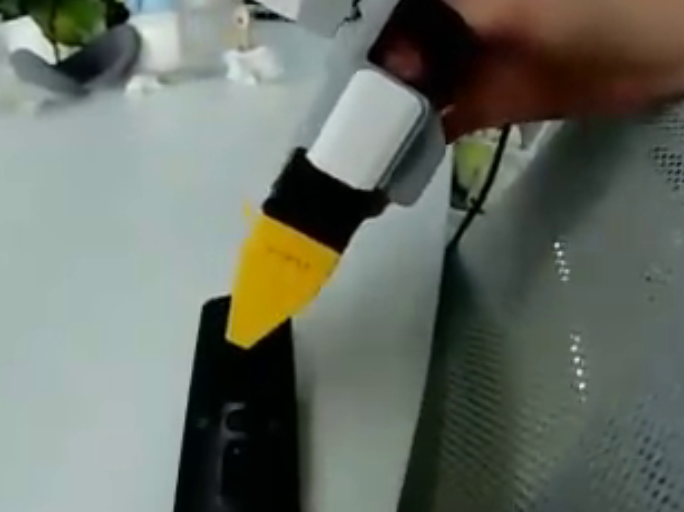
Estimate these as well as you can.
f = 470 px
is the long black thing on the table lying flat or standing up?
Lying flat
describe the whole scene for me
A handheld tool with a yellow tapered tip points down at a long black object with buttons, on a pale tabletop. A hand or arm comes in from the upper right, and a grey mesh surface fills the right side. Some green leaves and small white items are blurred at the back of the table.
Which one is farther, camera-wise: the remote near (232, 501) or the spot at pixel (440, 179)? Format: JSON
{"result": "spot at pixel (440, 179)"}
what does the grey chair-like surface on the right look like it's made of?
Perforated mesh fabric
